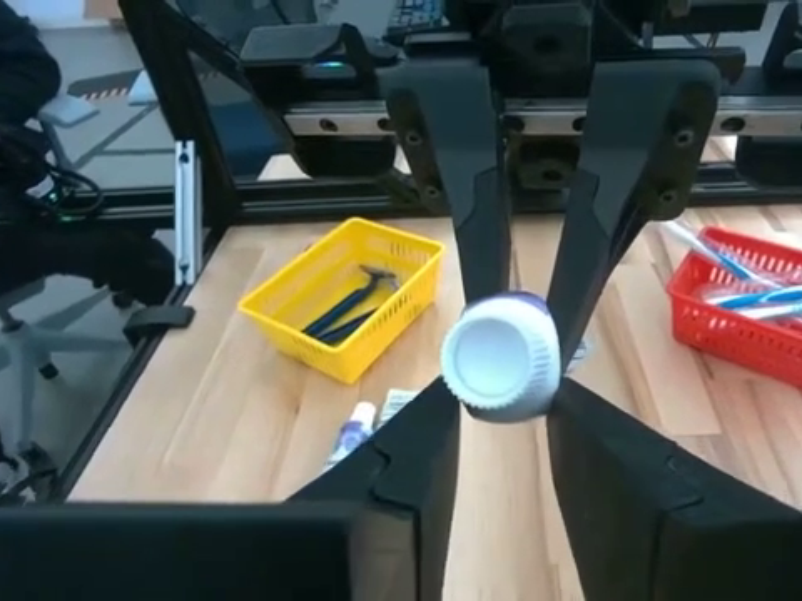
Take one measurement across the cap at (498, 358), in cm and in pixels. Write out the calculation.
Real span: about 1.9 cm
Edge pixels: (441, 361), (558, 355)
Span in pixels = sqrt((558 - 441)^2 + (361 - 355)^2) = 117 px
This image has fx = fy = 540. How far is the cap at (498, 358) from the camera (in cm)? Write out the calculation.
Distance = focal length * real span / span in pixels = 540 * 1.9 / 117 = 8.8 cm
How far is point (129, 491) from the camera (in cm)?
37.8
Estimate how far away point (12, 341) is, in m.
1.57
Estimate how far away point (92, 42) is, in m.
4.06
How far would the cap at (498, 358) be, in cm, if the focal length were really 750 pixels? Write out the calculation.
Distance = focal length * real span / span in pixels = 750 * 1.9 / 117 = 12.2 cm
